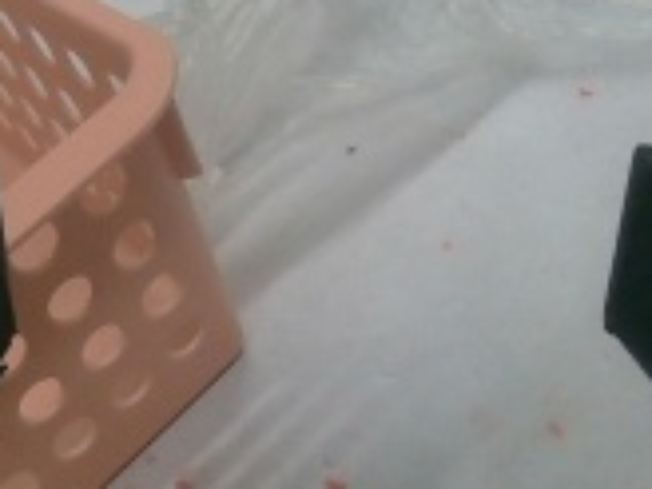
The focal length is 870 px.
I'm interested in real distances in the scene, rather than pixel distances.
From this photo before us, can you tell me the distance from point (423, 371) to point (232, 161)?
8.9 centimetres

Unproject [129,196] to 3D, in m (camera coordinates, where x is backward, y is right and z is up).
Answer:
(-0.146, -0.034, 0.008)

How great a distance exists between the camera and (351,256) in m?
0.21

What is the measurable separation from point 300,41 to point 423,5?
40 mm

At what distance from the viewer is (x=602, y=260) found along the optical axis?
0.20 metres

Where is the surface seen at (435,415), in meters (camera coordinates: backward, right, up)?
(-0.181, 0.022, -0.036)

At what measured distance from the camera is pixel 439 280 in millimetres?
204

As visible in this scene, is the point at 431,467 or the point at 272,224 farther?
the point at 272,224

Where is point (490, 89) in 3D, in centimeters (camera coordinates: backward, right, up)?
(-24.2, 4.5, 4.3)

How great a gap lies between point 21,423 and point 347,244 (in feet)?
0.31

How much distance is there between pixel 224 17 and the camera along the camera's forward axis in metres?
0.28

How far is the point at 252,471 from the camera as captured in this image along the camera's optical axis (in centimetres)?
18.1

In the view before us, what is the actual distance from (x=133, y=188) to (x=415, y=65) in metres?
0.13

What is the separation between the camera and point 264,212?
22.9cm

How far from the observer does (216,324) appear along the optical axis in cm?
18.5

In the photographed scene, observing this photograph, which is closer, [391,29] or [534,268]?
[534,268]

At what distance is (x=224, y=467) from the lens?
0.598 ft

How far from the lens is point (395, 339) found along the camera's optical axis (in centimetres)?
19.5

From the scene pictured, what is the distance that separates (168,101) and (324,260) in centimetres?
8.8

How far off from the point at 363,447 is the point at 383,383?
0.051 feet

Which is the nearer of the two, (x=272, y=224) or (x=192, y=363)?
(x=192, y=363)

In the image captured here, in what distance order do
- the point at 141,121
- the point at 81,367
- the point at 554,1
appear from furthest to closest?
the point at 554,1, the point at 81,367, the point at 141,121

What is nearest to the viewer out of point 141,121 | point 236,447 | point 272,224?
point 141,121
